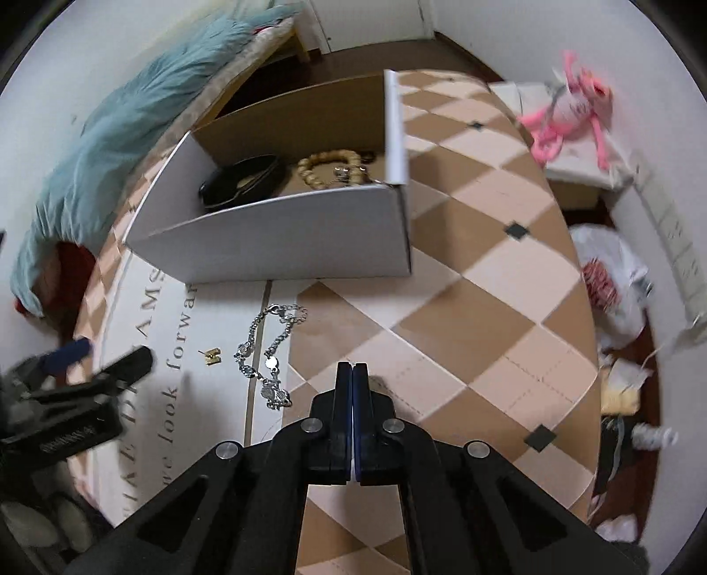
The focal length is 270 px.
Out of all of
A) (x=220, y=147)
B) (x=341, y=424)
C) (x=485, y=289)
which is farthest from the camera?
(x=220, y=147)

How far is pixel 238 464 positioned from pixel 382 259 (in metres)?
0.110

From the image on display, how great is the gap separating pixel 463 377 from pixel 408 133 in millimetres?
197

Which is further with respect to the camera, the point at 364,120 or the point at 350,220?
the point at 364,120

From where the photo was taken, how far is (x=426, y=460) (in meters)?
0.062

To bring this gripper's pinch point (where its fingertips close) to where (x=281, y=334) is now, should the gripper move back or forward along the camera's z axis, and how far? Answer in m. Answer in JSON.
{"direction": "forward", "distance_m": 0.026}

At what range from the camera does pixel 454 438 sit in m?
0.112

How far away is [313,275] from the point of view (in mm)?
161

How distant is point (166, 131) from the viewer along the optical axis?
0.440 m

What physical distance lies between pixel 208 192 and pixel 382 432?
0.693 feet

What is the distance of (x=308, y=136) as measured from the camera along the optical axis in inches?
7.26

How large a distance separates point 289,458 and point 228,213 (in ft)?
0.322

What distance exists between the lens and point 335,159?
197 mm

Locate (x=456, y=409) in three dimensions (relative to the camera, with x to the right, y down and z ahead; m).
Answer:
(0.051, 0.052, 0.118)

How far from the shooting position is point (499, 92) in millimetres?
540

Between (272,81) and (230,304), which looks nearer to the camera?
(230,304)

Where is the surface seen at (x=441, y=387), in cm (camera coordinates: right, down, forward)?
(4.4, 4.2, 12.3)

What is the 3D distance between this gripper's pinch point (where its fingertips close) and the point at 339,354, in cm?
1.8

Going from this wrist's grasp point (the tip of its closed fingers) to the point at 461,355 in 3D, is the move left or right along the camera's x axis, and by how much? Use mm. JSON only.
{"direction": "right", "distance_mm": 53}

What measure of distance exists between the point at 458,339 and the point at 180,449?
0.193 meters

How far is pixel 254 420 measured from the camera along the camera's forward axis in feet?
0.457

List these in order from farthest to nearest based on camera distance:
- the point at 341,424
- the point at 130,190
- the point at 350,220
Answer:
the point at 130,190 > the point at 350,220 > the point at 341,424

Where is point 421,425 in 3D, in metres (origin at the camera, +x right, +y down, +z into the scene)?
(0.034, 0.060, 0.119)

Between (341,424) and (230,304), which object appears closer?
(341,424)

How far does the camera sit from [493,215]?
5.92 inches

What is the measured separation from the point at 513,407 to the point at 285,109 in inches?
9.37

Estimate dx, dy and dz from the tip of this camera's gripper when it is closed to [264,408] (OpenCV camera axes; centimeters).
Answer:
(-5.1, 2.4, 1.2)
